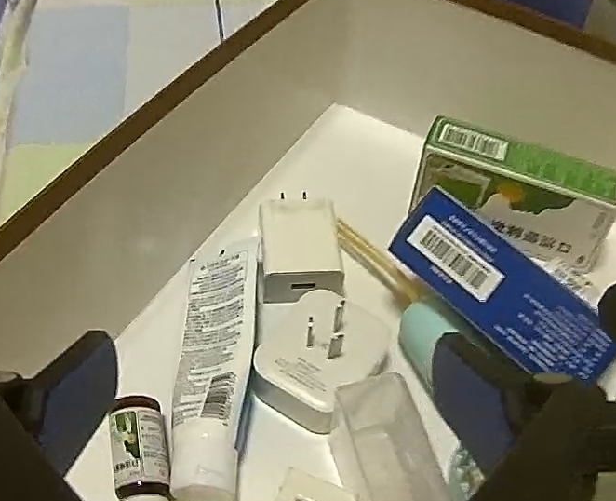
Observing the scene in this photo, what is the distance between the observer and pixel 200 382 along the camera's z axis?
0.308 metres

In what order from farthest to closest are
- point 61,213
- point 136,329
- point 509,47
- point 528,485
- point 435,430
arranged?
point 509,47, point 136,329, point 435,430, point 61,213, point 528,485

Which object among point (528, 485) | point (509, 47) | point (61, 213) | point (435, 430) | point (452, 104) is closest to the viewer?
point (528, 485)

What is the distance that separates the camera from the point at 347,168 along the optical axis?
1.417 feet

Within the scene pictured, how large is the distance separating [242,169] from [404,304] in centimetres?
11.7

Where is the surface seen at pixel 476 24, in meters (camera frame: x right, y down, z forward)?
(0.098, -0.128, 0.377)

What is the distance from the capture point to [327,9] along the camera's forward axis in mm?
393

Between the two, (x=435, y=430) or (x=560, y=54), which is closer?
(x=435, y=430)

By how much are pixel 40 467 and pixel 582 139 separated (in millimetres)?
380

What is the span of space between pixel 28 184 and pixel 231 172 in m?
0.135

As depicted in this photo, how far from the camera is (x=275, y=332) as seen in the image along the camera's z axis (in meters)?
0.320

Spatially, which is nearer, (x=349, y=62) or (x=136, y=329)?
(x=136, y=329)

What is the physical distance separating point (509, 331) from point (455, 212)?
0.061 metres

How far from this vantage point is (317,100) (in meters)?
0.439

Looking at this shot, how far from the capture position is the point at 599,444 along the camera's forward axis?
0.280 ft

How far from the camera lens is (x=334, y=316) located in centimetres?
32.8

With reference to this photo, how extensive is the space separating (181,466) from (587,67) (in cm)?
29.3

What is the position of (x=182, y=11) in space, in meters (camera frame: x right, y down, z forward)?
(-0.102, -0.194, 0.536)

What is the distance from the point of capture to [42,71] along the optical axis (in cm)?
47.9

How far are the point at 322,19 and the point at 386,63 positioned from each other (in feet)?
0.190

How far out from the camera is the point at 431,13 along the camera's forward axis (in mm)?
387

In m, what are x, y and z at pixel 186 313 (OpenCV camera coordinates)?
(-0.063, 0.033, 0.356)

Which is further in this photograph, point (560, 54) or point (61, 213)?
point (560, 54)
